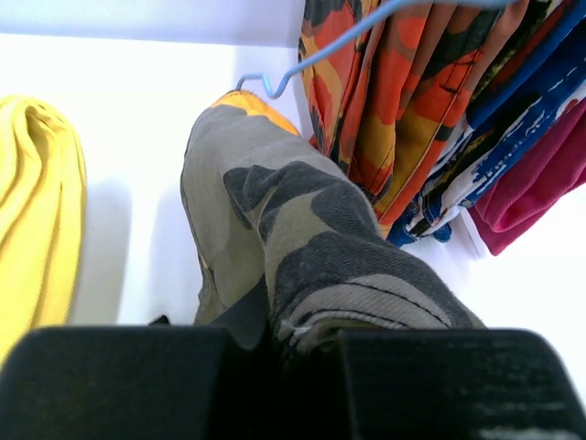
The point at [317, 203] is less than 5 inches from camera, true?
yes
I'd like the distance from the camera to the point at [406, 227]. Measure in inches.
14.2
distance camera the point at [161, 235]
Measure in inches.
14.7
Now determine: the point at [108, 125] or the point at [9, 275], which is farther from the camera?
point at [108, 125]
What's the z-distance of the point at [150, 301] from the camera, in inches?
13.2
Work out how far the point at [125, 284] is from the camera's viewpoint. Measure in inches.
13.4
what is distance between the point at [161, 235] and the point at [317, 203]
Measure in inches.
12.2
